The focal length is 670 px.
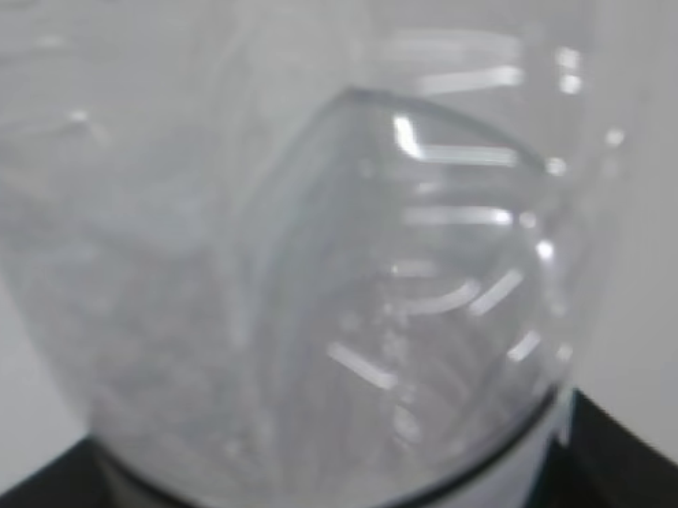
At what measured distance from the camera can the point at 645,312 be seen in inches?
12.80

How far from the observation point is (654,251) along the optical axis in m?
0.333

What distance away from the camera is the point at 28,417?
1.309 ft

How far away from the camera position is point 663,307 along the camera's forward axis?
1.063 ft

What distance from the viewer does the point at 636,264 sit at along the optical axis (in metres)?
0.334

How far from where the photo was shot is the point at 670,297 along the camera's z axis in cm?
32.4
